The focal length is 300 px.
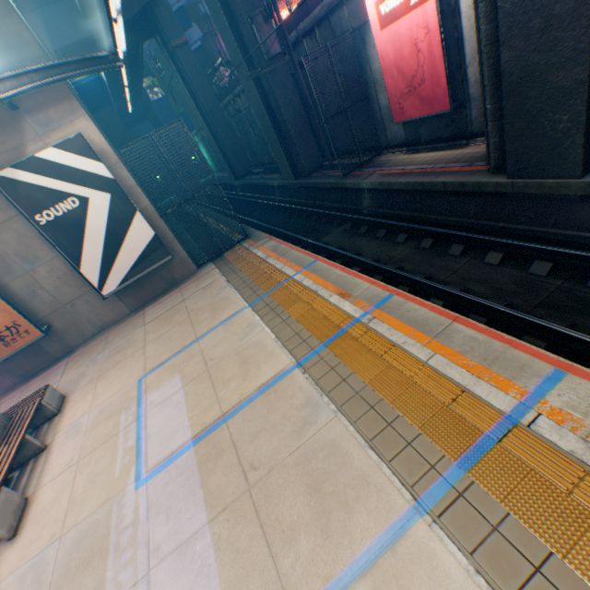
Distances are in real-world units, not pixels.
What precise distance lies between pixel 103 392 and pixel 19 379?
5.82 meters

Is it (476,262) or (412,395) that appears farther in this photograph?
(476,262)

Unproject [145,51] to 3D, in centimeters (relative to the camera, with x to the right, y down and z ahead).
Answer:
(-1946, -3167, 3831)

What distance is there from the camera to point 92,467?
219 inches

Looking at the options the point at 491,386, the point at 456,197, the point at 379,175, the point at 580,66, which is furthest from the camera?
the point at 379,175

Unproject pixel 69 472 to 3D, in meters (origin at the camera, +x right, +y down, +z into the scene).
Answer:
(-4.38, 3.45, 5.73)

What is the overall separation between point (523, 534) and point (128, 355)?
922 centimetres

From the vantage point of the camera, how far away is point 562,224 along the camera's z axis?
6766 mm

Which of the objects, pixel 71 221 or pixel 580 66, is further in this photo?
pixel 71 221

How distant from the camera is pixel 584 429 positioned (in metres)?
3.00

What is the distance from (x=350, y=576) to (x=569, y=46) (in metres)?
8.69

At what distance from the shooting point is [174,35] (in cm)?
2316

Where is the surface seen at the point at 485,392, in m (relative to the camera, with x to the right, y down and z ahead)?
(2.37, 1.21, 3.67)

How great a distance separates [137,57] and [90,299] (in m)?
39.3

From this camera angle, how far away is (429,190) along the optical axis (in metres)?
9.69

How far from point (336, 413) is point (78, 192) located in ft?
32.2

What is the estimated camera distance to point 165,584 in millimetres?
3465

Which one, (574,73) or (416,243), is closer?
(574,73)

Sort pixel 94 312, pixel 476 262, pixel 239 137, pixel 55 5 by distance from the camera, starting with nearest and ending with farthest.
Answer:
pixel 476 262
pixel 94 312
pixel 55 5
pixel 239 137

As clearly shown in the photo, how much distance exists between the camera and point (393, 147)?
44.6 ft

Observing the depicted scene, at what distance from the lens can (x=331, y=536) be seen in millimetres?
3150

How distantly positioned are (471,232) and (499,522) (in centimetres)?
799

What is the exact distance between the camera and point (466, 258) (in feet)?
25.2
